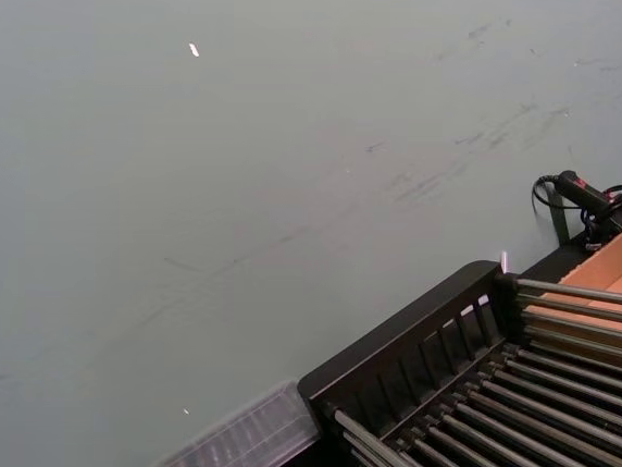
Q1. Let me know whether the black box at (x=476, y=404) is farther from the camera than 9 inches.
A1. Yes

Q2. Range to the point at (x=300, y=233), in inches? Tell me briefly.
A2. Along the camera's viewing axis, the point at (x=300, y=233) is 16.8 inches out.

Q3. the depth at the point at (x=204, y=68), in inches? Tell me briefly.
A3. The camera is separated from the point at (x=204, y=68) by 14.0 inches.

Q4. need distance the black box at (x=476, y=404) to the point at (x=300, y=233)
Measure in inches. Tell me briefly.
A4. As the crow flies, the black box at (x=476, y=404) to the point at (x=300, y=233) is 8.7 inches.

